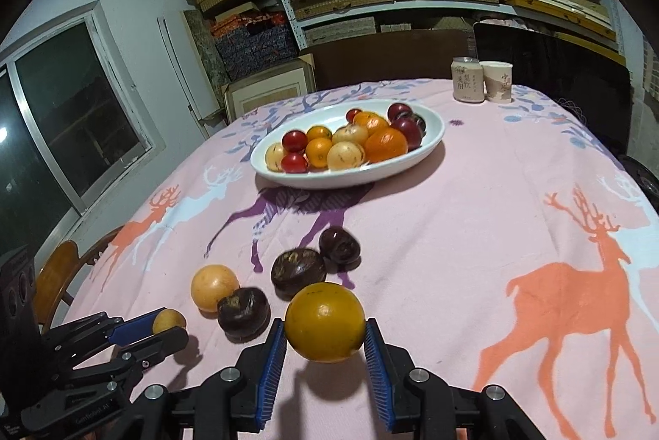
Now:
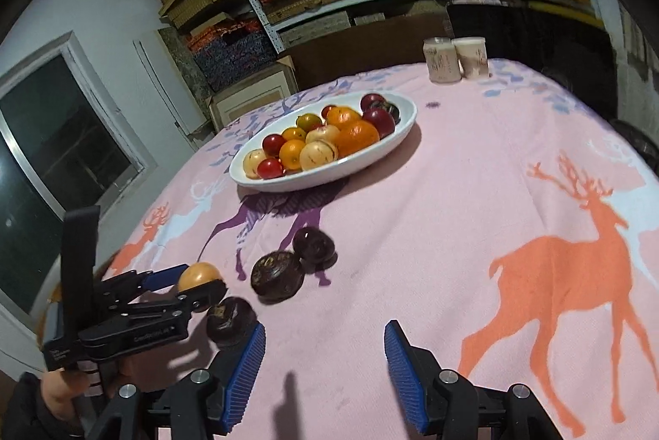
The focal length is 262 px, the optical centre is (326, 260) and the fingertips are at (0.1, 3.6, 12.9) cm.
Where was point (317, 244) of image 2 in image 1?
[344, 246]
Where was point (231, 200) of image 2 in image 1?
[248, 191]
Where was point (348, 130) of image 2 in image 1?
[379, 136]
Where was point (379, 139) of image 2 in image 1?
[409, 150]
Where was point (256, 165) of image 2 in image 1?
[279, 158]
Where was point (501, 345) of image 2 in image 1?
[514, 359]
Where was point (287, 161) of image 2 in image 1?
[313, 157]
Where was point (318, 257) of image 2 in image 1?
[343, 258]
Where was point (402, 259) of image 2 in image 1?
[426, 270]
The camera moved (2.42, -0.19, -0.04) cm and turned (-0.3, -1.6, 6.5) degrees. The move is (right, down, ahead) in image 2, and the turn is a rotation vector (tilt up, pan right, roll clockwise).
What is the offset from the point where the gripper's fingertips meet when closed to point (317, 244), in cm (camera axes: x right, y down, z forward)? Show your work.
Same point in image 1: (344, 246)
Lens distortion: small
With the camera's turn undone = (344, 246) rotated by (0.3, 1.6, -6.5) degrees = (350, 242)
Shift in x = 350 − 317 = 33 px
Pixels from centre = 350 − 326 = 24 px
Depth = (focal length × move right − pixels from centre × move ahead) ÷ shift = (262 × 2.42 − 24 × (-0.04)) ÷ 33 = (634.04 − (-0.96)) ÷ 33 = 635 ÷ 33 = 19.2 cm
Right of the camera = (x − centre x) × depth ÷ focal length = (317 − 326) × 19.2 ÷ 262 = -0.7 cm
Down from the camera = (y − centre y) × depth ÷ focal length = (244 − 260) × 19.2 ÷ 262 = -1.2 cm
From the fingertips = (right, down, depth) − fingertips = (-0.7, -1.2, 19.2) − (0.1, 3.6, 12.9) = (-0.8, -4.8, 6.3) cm
Between the fingers? no
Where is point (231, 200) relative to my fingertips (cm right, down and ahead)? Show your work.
Same point in image 1: (248, 191)
Lens distortion: too large to triangulate
Depth ≈ 32.5 cm
Right of the camera ≈ -12.6 cm
Down from the camera ≈ -7.8 cm
From the fingertips = (right, down, depth) − fingertips = (-12.6, -7.8, 32.5) − (0.1, 3.6, 12.9) = (-12.7, -11.4, 19.6) cm
Between the fingers? no
